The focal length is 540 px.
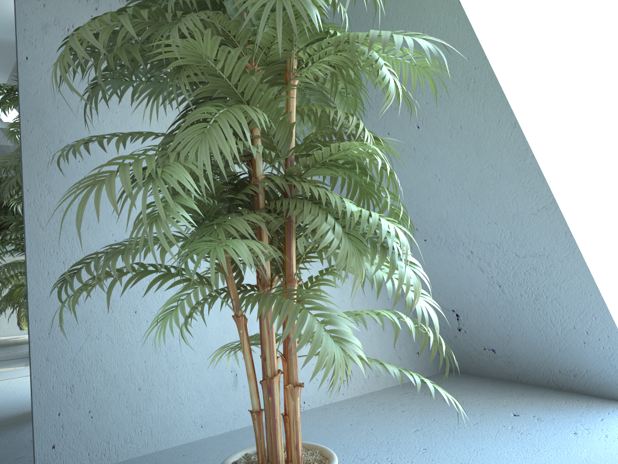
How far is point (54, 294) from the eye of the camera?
197 centimetres

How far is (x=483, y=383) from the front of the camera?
2.86m

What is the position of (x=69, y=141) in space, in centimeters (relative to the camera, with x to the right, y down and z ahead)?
(-92, -35, 204)

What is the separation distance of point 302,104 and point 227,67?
1.45 ft

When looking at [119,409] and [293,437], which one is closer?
[293,437]

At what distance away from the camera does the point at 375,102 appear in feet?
7.25

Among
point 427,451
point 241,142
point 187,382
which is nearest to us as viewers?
point 241,142

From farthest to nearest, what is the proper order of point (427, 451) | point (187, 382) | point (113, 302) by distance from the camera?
point (187, 382) > point (113, 302) > point (427, 451)

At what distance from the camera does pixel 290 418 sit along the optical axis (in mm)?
1254

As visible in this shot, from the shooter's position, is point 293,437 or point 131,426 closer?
point 293,437

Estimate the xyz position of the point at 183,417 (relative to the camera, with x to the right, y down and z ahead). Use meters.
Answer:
(-0.52, 0.77, 2.23)

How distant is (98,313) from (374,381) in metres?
1.49

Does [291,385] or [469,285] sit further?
[469,285]

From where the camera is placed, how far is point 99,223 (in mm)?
2088

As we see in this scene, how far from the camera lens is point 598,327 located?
222 centimetres

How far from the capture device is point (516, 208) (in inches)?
82.6

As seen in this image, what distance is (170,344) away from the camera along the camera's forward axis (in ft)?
7.28

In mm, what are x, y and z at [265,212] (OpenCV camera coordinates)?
(-98, -44, 1210)

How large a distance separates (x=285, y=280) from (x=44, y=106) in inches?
52.0

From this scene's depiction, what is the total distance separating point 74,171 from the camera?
2046 mm

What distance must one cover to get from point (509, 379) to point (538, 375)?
8.3 inches

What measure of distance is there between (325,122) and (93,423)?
1425 mm

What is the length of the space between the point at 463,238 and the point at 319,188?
4.64ft
